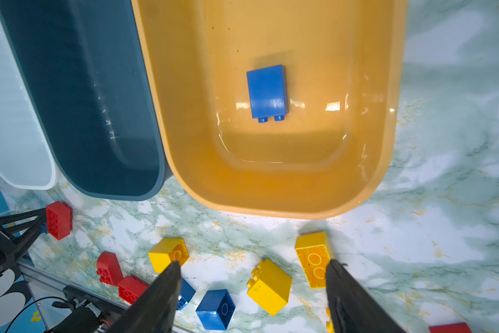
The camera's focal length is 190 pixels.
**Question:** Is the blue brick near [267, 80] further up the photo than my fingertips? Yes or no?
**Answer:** Yes.

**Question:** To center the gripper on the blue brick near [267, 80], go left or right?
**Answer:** Right, judging by the image.

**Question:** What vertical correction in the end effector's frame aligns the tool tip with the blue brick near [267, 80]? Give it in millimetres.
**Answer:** Move 70 millimetres up.

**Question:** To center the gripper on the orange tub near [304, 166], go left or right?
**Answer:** Right, judging by the image.

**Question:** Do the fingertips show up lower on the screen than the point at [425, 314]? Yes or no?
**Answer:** No.

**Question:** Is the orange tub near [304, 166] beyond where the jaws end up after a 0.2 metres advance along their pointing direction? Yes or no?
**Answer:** no

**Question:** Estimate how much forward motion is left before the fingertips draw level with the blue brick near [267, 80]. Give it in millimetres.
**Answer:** Looks like 114 millimetres.

